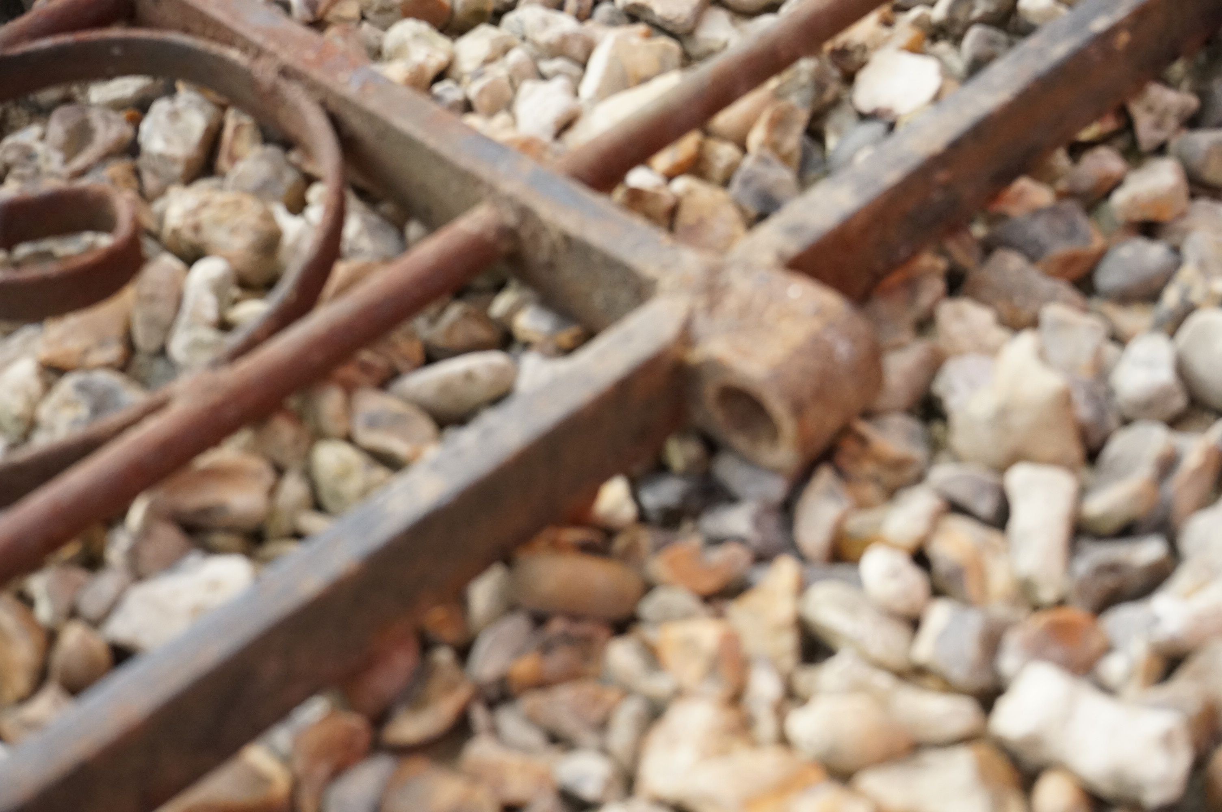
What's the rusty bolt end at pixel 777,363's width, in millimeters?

roughly 43 mm

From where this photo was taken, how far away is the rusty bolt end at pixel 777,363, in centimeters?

roughly 42.7 cm

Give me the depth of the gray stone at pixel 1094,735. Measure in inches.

roughly 15.0 in

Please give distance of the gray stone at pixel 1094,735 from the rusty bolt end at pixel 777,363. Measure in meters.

roughly 0.104 m

